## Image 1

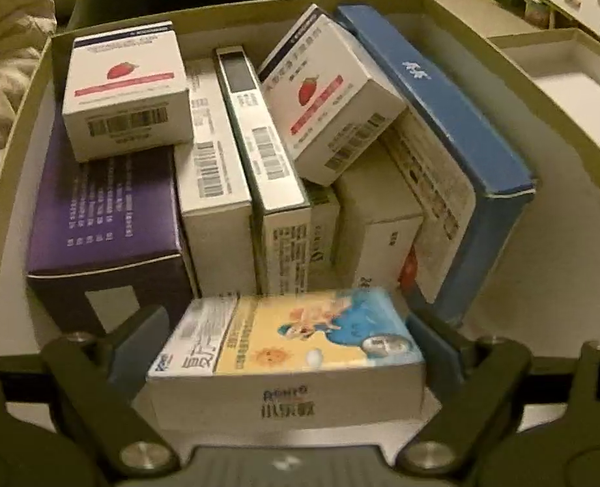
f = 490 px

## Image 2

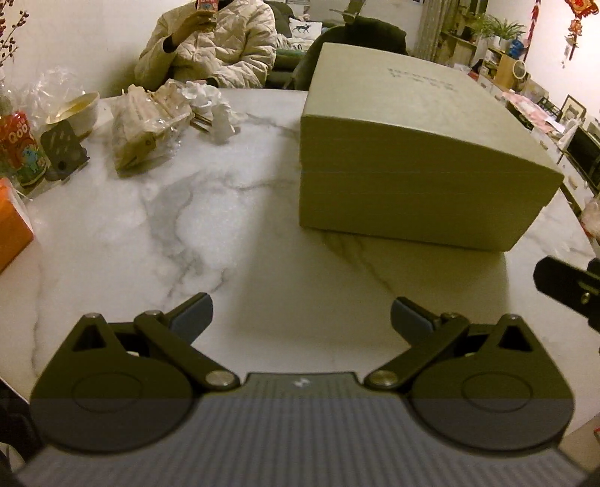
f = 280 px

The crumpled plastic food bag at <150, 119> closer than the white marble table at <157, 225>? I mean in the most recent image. no
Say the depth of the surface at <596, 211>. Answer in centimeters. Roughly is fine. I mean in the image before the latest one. about 18 centimeters
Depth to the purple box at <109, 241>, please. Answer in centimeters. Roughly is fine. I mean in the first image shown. about 18 centimeters
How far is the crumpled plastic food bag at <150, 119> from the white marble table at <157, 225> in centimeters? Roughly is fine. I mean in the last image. about 16 centimeters
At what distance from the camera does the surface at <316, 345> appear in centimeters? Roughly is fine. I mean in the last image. about 19 centimeters
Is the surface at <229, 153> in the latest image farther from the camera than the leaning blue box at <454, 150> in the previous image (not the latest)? yes
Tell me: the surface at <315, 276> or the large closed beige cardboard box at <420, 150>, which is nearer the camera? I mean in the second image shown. the large closed beige cardboard box at <420, 150>
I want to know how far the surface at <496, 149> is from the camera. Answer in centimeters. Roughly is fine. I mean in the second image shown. about 17 centimeters
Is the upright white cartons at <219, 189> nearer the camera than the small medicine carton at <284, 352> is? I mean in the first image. no
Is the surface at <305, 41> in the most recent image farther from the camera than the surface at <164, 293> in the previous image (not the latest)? yes
